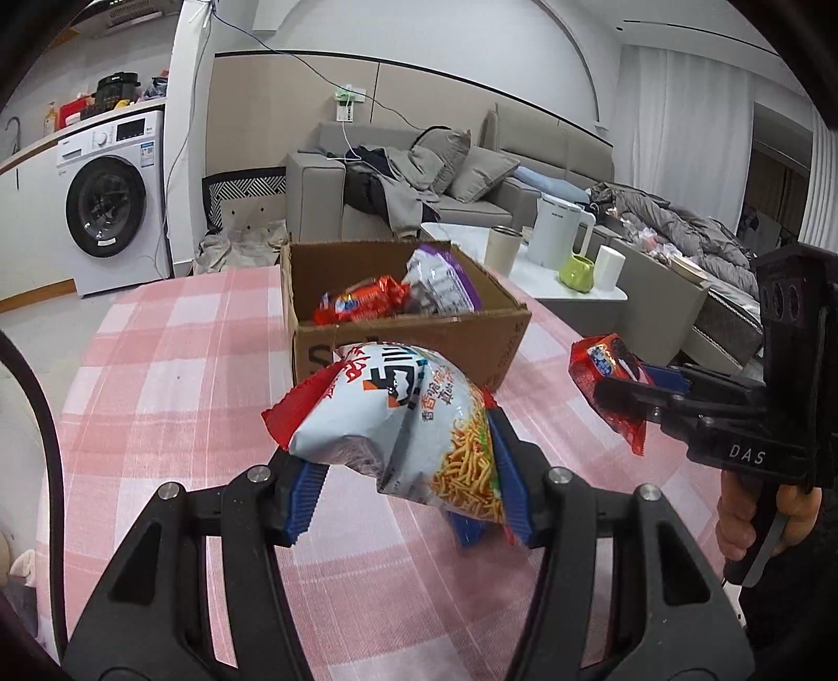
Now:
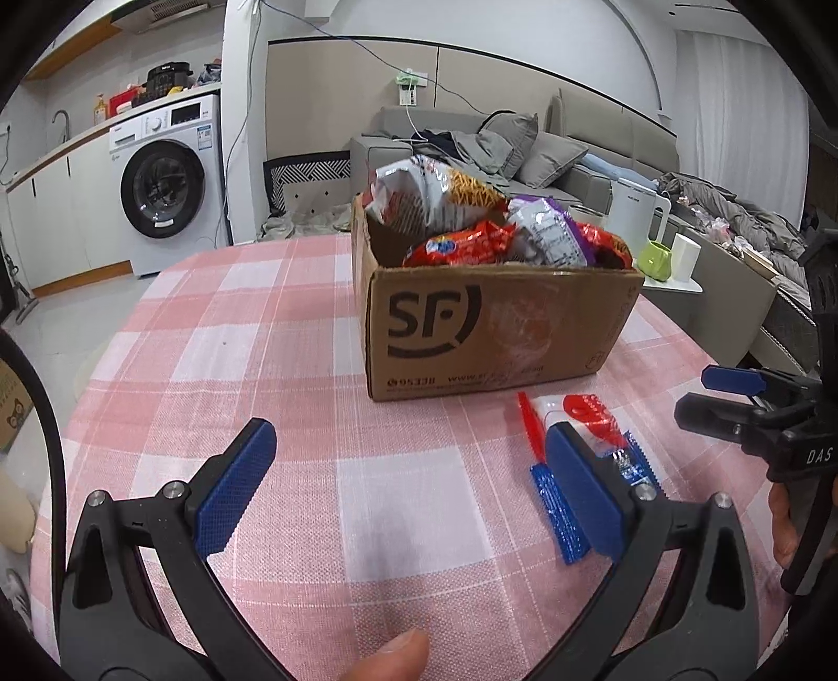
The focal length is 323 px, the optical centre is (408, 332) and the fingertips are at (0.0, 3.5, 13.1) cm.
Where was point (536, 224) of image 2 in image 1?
[430, 279]
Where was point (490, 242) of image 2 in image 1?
[389, 297]
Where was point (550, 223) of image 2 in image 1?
[443, 276]
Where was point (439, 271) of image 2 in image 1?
[344, 327]
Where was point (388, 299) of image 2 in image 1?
[307, 351]
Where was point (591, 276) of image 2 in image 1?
[475, 320]
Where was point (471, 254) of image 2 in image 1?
[371, 309]
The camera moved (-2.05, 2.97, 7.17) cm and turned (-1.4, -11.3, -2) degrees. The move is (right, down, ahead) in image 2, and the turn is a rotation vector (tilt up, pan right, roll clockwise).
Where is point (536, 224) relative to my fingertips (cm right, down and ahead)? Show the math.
Match in image 1: (430, 279)
Lens distortion: too large to triangulate
Estimated depth ≈ 22.8 cm
Right of the camera ≈ 10.0 cm
Down from the camera ≈ -8.3 cm
Offset = (right, down, depth) − fingertips = (10.0, -8.3, 22.8) − (0.0, 3.5, 13.1) = (10.0, -11.8, 9.7) cm
If I closed now, would that point be between the fingertips? no
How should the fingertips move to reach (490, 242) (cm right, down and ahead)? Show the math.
Match in image 1: (389, 297)
Lens distortion: too large to triangulate
Estimated depth ≈ 23.1 cm
Right of the camera ≈ 6.2 cm
Down from the camera ≈ -6.7 cm
Offset = (right, down, depth) − fingertips = (6.2, -6.7, 23.1) − (0.0, 3.5, 13.1) = (6.2, -10.2, 10.0) cm
If I closed now, would that point be between the fingertips? no
